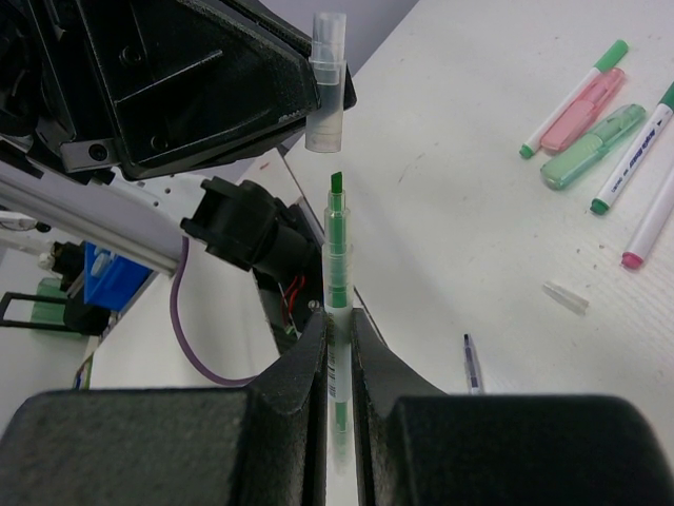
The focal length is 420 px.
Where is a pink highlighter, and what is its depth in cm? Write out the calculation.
Position in the image: (593, 99)
Edge pixels: (548, 151), (619, 70)
Size in the image = sqrt((619 - 548)**2 + (151 - 70)**2) = 108 px
True size ~ 8.7 cm
Depth = focal length * true size / size in the image = 420 * 8.7 / 108 = 33.8 cm
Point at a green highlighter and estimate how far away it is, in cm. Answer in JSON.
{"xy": [593, 147], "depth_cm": 32.8}
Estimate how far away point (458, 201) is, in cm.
41.0
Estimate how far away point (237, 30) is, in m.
0.108
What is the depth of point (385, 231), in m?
0.460
